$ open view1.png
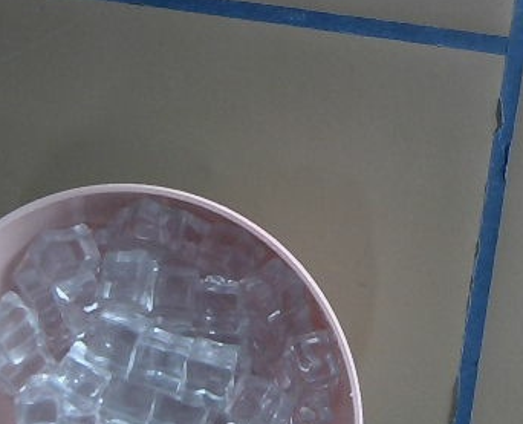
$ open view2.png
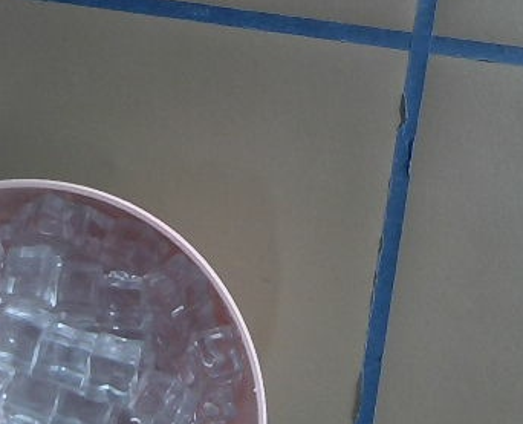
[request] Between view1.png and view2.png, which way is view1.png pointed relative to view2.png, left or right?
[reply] Left.
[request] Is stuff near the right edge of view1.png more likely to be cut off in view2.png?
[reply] No.
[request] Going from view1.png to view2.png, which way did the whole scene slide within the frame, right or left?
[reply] Left.
